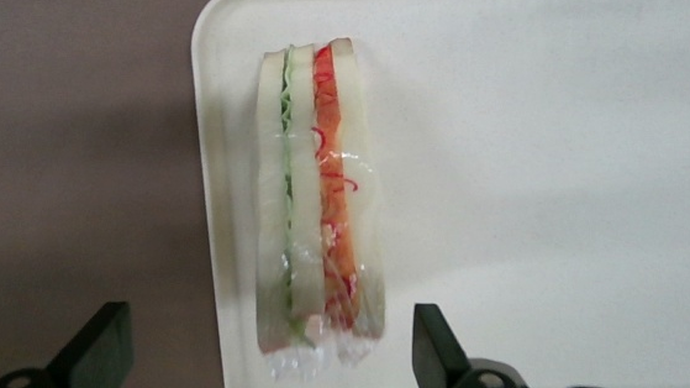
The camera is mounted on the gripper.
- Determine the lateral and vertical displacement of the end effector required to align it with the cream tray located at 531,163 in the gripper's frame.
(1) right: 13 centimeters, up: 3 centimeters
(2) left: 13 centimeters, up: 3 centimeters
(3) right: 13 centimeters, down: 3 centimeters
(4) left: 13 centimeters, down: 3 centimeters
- (1) right: 13 centimeters, up: 3 centimeters
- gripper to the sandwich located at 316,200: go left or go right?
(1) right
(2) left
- (1) right
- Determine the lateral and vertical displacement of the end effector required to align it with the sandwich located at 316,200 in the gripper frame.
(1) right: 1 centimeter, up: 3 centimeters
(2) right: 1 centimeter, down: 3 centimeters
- (1) right: 1 centimeter, up: 3 centimeters
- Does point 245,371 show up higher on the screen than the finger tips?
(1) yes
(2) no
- (2) no
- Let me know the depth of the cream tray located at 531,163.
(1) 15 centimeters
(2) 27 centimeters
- (2) 27 centimeters
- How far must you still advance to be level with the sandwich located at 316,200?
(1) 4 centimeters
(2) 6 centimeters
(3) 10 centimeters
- (1) 4 centimeters
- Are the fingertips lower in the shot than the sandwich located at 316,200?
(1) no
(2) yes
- (2) yes
